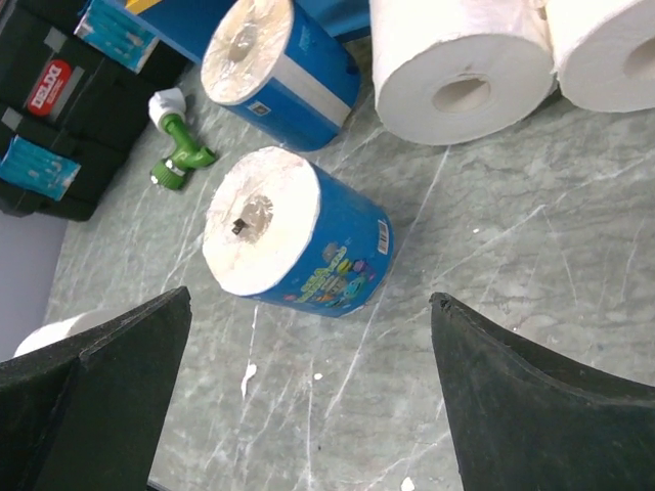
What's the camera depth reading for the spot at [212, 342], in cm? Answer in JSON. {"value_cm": 46.0}
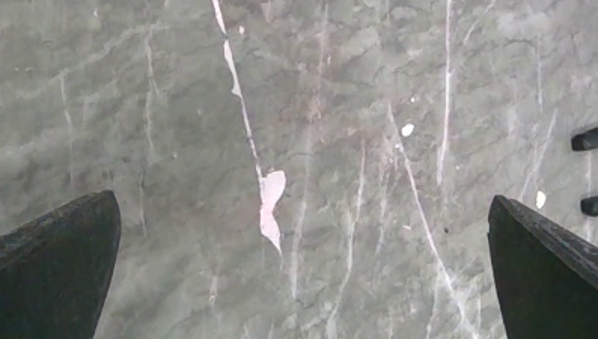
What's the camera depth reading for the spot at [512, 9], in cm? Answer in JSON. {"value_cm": 36.1}
